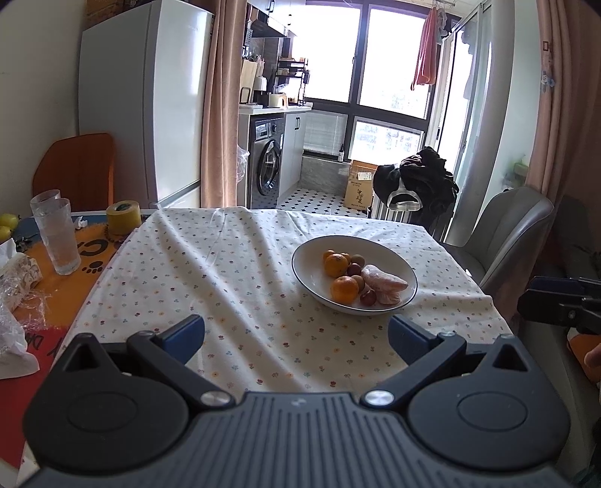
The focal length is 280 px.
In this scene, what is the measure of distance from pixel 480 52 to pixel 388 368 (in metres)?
1.796

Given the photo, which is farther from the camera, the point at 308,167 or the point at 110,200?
the point at 308,167

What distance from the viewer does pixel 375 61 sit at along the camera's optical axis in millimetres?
2260

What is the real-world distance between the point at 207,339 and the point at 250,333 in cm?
5.7

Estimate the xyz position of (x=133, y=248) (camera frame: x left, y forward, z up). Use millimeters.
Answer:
(310, 462, 5)

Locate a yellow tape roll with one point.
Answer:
(123,216)

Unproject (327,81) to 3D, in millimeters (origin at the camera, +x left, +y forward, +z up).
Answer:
(-318, 2570, 1796)

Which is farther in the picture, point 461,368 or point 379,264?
point 379,264

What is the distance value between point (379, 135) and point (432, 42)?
48.84 inches

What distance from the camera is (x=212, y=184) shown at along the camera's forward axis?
1341mm

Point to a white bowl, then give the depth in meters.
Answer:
(312, 259), 0.480 meters

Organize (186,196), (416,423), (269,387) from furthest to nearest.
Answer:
1. (186,196)
2. (269,387)
3. (416,423)

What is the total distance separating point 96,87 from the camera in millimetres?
818

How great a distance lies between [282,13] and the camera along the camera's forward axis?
1722mm

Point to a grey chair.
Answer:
(503, 237)

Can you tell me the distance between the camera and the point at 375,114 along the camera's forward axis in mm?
2549

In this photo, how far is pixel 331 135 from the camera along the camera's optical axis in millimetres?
2843

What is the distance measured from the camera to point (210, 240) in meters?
0.533

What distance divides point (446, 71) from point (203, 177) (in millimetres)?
2129

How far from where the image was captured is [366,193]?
2557mm
